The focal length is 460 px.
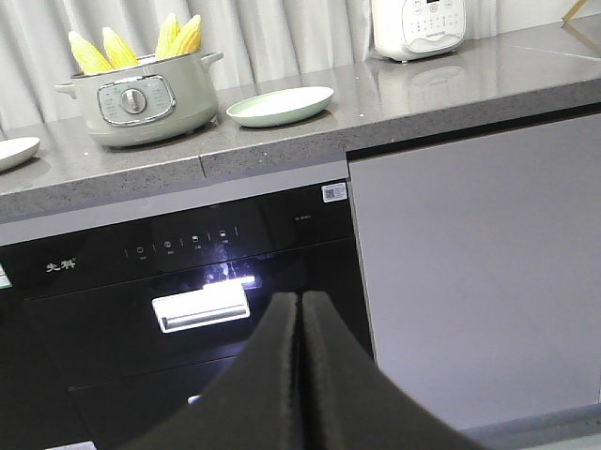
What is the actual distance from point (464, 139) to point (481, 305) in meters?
0.337

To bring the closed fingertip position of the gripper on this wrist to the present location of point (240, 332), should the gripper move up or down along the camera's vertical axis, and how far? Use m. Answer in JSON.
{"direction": "down", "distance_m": 0.199}

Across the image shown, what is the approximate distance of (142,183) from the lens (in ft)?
2.427

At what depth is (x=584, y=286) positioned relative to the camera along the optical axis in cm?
89.4

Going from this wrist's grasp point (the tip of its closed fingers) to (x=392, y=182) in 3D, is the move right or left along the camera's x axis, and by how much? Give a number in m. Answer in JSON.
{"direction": "right", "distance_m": 0.156}

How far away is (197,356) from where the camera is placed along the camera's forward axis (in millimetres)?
908

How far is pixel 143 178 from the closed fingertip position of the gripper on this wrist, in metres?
0.669

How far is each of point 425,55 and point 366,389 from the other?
1.165 m

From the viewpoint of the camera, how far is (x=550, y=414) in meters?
1.042

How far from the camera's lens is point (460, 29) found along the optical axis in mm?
1101

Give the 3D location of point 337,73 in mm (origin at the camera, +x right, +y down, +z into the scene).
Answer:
(98, -361, 1212)

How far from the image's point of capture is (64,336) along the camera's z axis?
0.865 meters

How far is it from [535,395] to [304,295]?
1096 millimetres

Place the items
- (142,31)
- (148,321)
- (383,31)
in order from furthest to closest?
(142,31)
(383,31)
(148,321)

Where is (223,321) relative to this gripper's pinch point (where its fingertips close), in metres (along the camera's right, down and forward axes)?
(-0.144, 0.174, 0.758)

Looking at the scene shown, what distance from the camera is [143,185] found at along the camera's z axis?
2.432 ft

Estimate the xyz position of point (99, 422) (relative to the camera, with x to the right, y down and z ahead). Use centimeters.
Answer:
(-40.6, 42.6, 95.6)

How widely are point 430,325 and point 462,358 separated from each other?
0.114 meters

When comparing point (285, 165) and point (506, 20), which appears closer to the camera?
point (285, 165)

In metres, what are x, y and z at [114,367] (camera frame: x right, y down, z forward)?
(-0.355, 0.296, 0.902)

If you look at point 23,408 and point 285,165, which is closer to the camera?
point 285,165

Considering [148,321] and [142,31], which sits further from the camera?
[142,31]

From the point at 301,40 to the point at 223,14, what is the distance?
22.2 cm

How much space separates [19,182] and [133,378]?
0.423m

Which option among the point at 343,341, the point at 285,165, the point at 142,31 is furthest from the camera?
the point at 142,31

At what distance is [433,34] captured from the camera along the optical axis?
1096mm

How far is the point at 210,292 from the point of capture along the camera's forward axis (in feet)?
2.794
